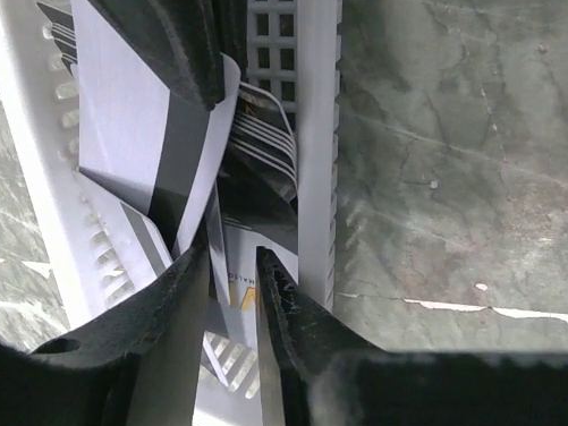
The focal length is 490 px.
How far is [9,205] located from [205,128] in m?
0.18

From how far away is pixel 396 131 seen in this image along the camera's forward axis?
14.4cm

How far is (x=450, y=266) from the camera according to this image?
157 mm

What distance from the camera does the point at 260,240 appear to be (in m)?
0.15

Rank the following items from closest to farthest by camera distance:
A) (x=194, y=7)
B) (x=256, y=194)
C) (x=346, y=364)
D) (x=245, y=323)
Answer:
1. (x=346, y=364)
2. (x=194, y=7)
3. (x=256, y=194)
4. (x=245, y=323)

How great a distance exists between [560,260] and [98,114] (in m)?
0.14

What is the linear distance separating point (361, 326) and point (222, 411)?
0.06m

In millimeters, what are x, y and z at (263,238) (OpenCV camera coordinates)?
(-7, 8, 155)

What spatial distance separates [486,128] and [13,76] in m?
0.14

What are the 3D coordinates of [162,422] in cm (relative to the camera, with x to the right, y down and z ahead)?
(-2.1, 3.7, 8.5)

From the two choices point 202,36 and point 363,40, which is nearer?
point 202,36

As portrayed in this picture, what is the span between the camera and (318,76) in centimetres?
13.0

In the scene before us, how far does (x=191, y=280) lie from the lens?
0.12 metres

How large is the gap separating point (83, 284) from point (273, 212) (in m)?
0.08

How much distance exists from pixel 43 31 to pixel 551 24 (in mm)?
136

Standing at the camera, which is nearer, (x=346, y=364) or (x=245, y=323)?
(x=346, y=364)

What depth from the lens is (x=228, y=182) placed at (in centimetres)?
14.7

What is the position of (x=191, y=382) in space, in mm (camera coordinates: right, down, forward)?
(-23, 42, 121)

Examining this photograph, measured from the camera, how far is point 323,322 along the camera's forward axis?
9.0 centimetres

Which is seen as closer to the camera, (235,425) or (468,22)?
(468,22)

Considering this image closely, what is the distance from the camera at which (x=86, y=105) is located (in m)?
0.15

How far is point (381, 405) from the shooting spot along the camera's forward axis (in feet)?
0.11

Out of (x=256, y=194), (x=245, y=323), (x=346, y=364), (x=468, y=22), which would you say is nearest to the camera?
(x=346, y=364)
